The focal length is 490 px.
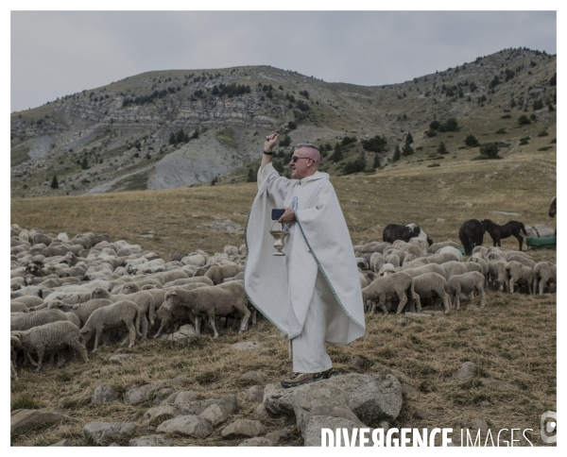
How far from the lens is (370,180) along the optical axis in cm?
4416

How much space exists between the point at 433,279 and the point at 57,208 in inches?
957

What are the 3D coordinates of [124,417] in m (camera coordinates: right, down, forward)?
(-1.69, 2.02, 5.22)

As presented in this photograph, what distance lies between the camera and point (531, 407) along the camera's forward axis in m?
5.14

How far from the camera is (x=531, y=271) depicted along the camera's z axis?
38.1 feet

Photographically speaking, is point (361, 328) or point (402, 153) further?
point (402, 153)

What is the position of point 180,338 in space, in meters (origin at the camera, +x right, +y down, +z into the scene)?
(-1.78, 1.90, 8.45)

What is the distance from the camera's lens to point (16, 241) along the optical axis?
19.2m

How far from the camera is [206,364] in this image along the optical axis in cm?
664

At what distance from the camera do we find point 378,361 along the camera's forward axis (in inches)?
257

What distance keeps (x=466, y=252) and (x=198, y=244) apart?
1140 centimetres

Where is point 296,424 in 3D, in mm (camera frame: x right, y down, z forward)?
(123, 1887, 4723)

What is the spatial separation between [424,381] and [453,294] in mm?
5057

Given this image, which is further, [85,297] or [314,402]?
[85,297]

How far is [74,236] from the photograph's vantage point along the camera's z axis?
72.1ft

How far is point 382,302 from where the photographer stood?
973 centimetres

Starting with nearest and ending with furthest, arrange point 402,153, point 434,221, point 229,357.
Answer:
point 229,357 → point 434,221 → point 402,153

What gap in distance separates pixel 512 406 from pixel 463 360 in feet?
4.62

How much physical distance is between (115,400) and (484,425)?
13.2ft

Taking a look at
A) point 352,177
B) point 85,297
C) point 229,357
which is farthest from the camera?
point 352,177

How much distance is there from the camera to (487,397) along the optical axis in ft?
17.5

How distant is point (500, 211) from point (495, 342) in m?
27.5

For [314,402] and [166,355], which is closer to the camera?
[314,402]
